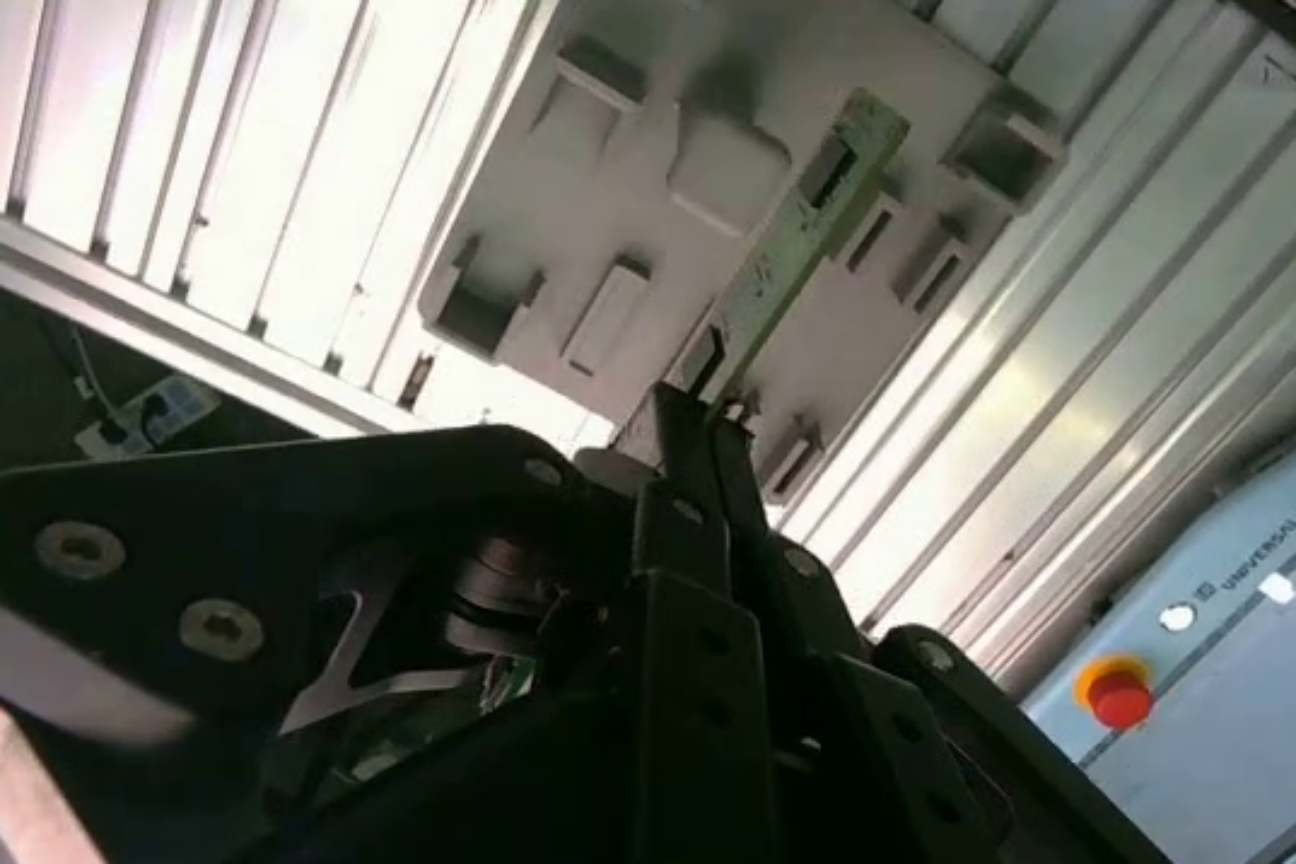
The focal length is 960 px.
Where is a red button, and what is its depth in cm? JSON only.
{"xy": [1113, 696], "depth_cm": 47.7}
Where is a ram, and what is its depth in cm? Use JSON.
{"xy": [814, 220], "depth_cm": 15.8}
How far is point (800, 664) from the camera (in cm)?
10.8
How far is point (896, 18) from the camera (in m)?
0.377
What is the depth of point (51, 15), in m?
0.397
